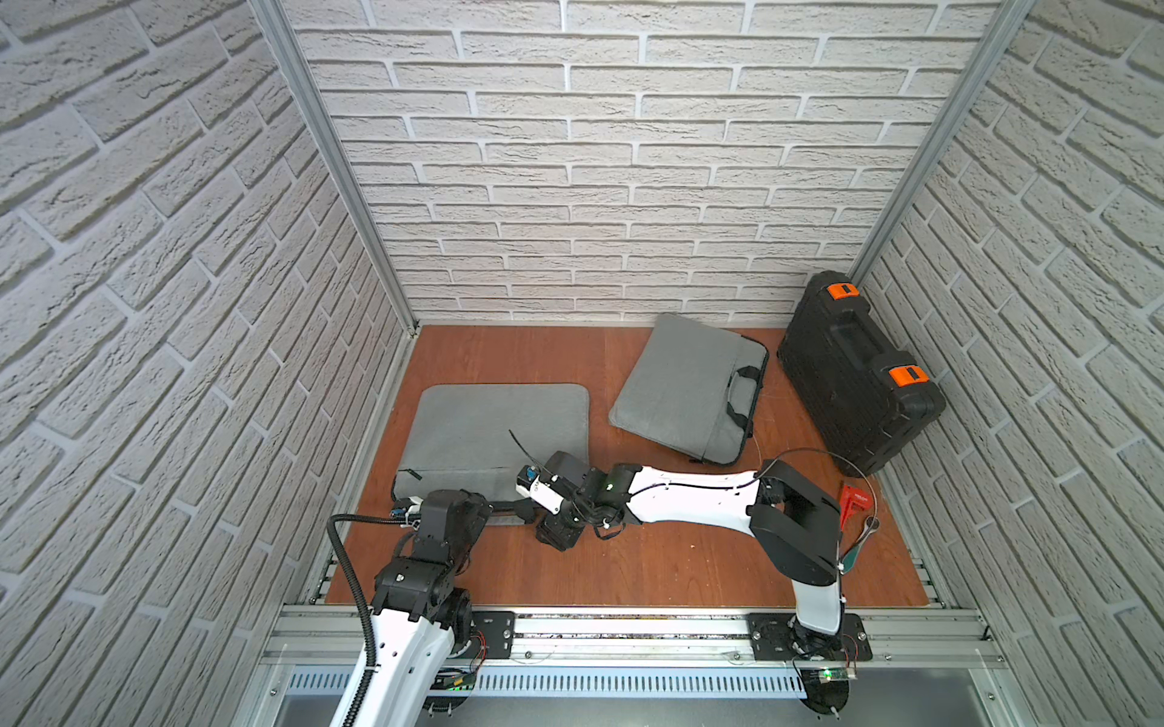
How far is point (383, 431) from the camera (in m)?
1.031
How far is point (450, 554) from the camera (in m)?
0.624
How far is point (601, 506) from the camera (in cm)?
62.5
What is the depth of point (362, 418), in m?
1.040
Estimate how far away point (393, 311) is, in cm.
118.5
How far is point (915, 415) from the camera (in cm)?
74.0
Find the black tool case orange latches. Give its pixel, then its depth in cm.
(862, 396), 84.2 cm
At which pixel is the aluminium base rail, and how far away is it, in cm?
(312, 636), 76.8 cm
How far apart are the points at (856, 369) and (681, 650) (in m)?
0.607
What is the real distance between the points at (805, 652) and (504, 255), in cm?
102.3
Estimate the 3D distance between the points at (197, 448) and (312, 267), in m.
0.387
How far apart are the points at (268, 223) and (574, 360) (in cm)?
68.0
